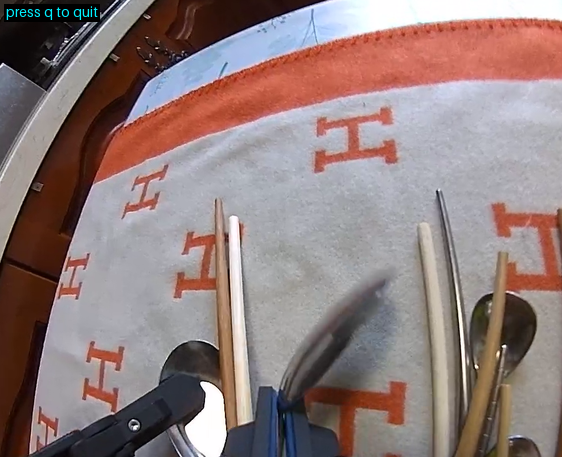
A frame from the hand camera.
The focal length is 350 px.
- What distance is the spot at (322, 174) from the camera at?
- Roughly 186 mm.
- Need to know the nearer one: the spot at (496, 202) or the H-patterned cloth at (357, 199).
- The spot at (496, 202), by the look of it.
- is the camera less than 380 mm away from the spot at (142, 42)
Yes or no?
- No.
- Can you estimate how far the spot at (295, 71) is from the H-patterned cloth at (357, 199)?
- Somewhere around 137 mm.
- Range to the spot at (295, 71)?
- I'd say 249 mm.
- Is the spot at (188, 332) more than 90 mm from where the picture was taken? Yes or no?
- Yes.
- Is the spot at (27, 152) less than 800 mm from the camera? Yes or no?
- Yes.
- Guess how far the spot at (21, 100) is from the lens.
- About 353 mm.
